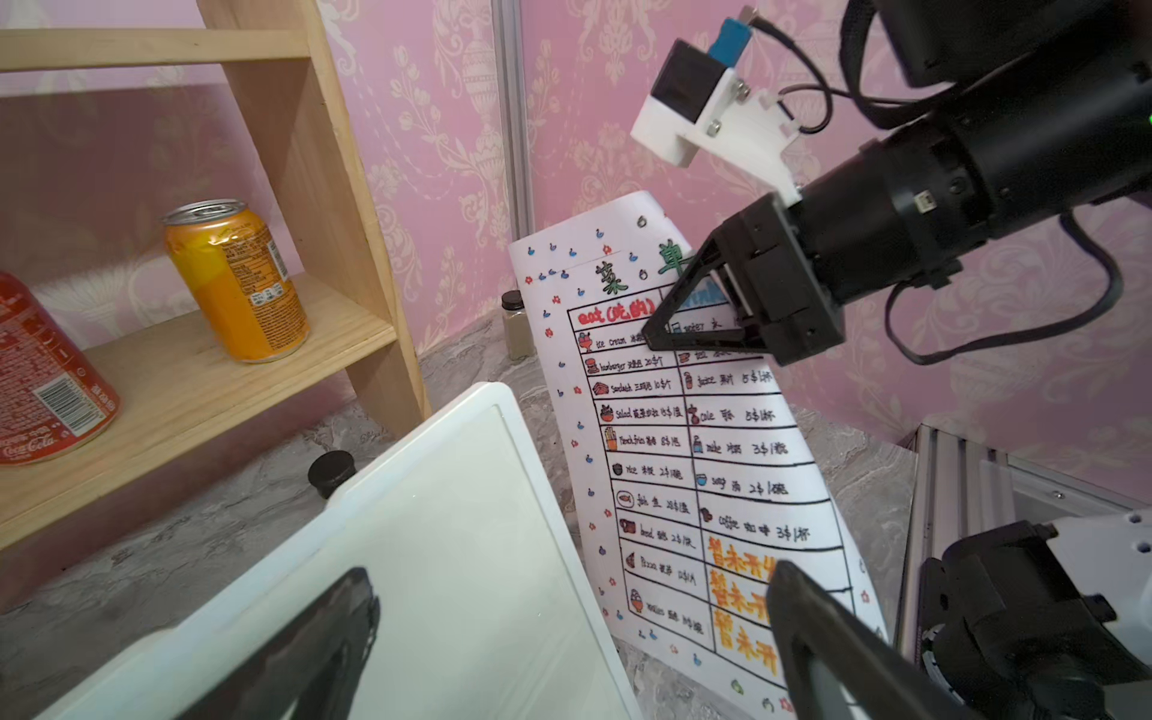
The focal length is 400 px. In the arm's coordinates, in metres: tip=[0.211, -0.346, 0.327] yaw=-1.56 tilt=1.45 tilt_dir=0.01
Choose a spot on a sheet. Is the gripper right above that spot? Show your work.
Sheet: at (698, 483)
Spot straight below the gripper: below the image
Gap right in the image ≈ 0.079 m
Gap up in the image ≈ 0.116 m
Image right, in the arm's axes = (cos(yaw), sin(yaw)) = (cos(-1.56), sin(-1.56)) = (0.011, -1.000)
Image up, in the arm's axes = (-sin(yaw), cos(yaw)) = (1.000, 0.011)
Move = gap right * image right + gap up * image up = 0.079 * (0.011, -1.000) + 0.116 * (1.000, 0.011) = (0.117, -0.078) m
Target = tip + move = (0.211, -0.346) + (0.117, -0.078) = (0.328, -0.424) m
Distance to move = sqrt(0.117^2 + (-0.078)^2) = 0.141 m
Lined up (within 0.02 m)? 0.141 >= 0.02, so no
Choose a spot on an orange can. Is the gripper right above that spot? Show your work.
Orange can: at (218, 238)
Spot straight below the gripper: below the image
Gap right in the image ≈ -0.254 m
Gap up in the image ≈ 0.232 m
Image right, in the arm's axes = (cos(yaw), sin(yaw)) = (cos(-1.56), sin(-1.56)) = (0.011, -1.000)
Image up, in the arm's axes = (-sin(yaw), cos(yaw)) = (1.000, 0.011)
Move = gap right * image right + gap up * image up = -0.254 * (0.011, -1.000) + 0.232 * (1.000, 0.011) = (0.229, 0.257) m
Target = tip + move = (0.211, -0.346) + (0.229, 0.257) = (0.440, -0.089) m
Distance to move = sqrt(0.229^2 + 0.257^2) = 0.344 m
Lined up (within 0.02 m)? 0.344 >= 0.02, so no
